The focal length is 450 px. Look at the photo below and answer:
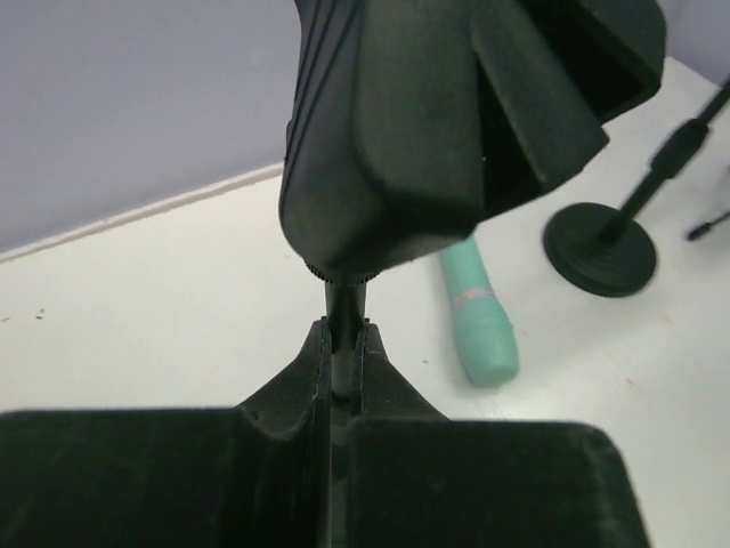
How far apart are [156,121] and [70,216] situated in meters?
0.123

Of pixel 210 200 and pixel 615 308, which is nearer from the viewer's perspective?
pixel 615 308

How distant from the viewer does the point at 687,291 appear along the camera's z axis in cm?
42.9

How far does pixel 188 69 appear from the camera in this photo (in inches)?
14.59

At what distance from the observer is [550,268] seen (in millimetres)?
430

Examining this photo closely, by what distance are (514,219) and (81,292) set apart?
1.353 feet

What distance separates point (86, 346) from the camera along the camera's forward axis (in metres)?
0.349

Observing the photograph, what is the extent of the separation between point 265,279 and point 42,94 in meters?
0.215

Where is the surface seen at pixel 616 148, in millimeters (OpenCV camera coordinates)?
(308, -161, 548)

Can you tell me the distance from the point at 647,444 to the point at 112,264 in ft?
1.534

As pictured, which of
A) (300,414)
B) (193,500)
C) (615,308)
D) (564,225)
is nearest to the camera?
(193,500)

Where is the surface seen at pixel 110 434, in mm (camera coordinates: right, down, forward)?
(-19, 12, 33)

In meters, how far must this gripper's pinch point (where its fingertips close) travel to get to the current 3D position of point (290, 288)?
0.254

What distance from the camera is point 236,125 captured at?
1.427ft

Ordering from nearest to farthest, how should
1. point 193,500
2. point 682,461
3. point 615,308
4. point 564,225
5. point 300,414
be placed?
point 193,500 → point 300,414 → point 682,461 → point 615,308 → point 564,225

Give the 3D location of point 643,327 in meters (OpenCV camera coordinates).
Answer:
(0.250, 0.043, 0.401)

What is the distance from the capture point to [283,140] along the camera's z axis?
478 mm

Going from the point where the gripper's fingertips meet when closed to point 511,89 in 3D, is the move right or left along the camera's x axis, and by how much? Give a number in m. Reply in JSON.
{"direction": "right", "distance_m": 0.024}

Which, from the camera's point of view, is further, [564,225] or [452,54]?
[564,225]

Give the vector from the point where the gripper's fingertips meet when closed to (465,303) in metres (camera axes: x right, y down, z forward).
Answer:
(0.084, 0.000, 0.207)

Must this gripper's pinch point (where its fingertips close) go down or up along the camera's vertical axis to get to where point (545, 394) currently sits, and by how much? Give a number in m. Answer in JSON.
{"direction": "down", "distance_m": 0.074}

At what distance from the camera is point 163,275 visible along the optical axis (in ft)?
1.283

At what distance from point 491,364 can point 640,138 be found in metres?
0.422

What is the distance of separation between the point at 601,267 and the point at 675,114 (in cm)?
34.6

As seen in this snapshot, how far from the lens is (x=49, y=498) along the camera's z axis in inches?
1.18

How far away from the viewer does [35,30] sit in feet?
0.979

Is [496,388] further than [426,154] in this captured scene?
Yes
